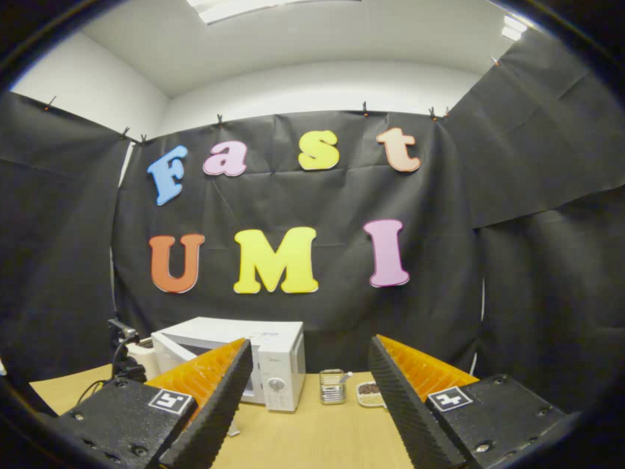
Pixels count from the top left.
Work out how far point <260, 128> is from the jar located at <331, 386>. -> Close to 130.0 cm.
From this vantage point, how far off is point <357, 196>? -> Depth: 100.2 cm.
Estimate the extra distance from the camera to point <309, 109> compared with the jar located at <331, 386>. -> My estimate is 54.7 cm.
